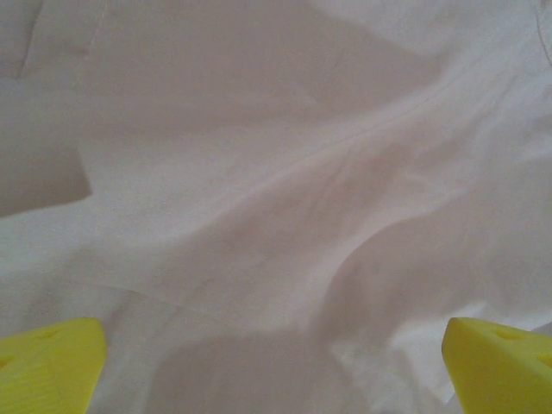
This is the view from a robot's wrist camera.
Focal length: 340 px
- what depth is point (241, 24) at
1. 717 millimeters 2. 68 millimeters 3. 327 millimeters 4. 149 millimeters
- 4.
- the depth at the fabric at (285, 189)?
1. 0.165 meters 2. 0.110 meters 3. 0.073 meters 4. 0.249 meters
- 1.
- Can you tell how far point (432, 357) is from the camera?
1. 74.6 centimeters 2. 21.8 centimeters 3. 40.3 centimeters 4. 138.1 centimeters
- 2.
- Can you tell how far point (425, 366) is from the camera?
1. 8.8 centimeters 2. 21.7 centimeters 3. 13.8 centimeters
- 2.
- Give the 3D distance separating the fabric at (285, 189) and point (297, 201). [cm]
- 0.9 centimeters
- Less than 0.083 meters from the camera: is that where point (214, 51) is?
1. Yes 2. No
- 2.
